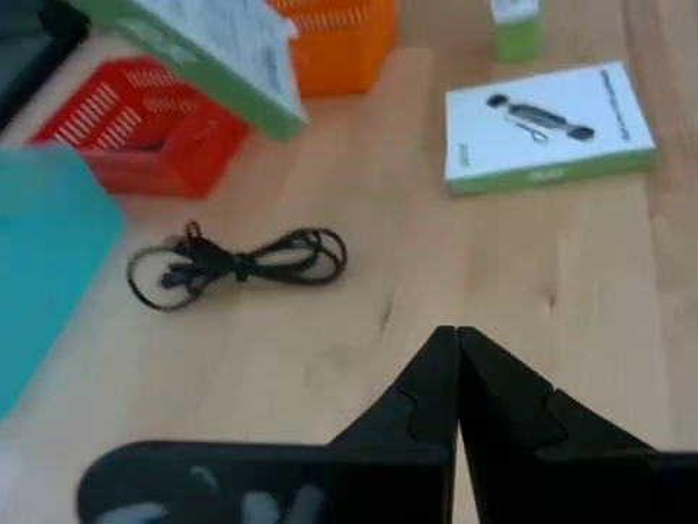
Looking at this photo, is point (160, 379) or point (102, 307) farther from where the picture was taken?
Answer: The more distant is point (102, 307).
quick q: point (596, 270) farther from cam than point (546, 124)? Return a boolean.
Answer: False
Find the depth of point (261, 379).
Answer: 10.5 in from the camera.
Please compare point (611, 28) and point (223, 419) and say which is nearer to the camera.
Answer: Point (223, 419) is closer to the camera.
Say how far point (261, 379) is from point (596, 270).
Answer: Roughly 7.6 in.
